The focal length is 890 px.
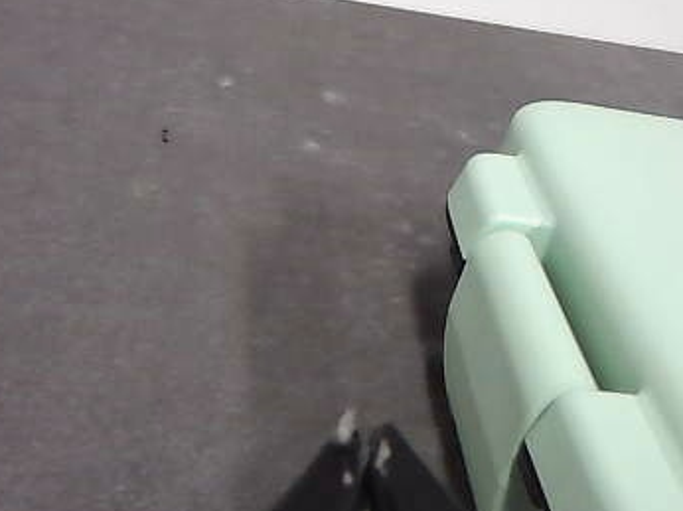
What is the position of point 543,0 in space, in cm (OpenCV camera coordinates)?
(16.3, -20.5, 71.4)

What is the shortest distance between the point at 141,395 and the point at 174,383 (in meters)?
0.013

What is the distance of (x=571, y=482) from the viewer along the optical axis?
0.202m

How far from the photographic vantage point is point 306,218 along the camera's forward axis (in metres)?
0.413

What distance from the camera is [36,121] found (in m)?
0.439

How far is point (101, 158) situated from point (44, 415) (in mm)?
170

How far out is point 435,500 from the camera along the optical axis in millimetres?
98

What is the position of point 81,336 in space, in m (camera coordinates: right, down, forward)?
(-0.090, 0.028, 0.316)

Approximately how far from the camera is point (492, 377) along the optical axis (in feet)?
0.835

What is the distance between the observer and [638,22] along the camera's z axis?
2.400 ft

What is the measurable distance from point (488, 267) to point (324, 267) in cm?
12.0

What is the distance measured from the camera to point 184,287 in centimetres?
35.2

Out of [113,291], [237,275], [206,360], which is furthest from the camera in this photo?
[237,275]

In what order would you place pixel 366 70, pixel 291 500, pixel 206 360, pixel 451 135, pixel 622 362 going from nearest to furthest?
1. pixel 291 500
2. pixel 622 362
3. pixel 206 360
4. pixel 451 135
5. pixel 366 70

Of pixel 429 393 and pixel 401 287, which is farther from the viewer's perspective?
pixel 401 287

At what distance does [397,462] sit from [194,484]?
0.580ft

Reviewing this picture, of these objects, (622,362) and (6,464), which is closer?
(622,362)

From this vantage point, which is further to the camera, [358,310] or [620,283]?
[358,310]

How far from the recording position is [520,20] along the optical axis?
28.42 inches

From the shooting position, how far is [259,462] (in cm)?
28.3

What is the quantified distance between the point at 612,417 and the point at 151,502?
0.134 metres

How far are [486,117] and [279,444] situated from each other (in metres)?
0.321

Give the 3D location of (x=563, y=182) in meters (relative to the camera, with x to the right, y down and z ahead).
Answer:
(0.073, -0.024, 0.293)
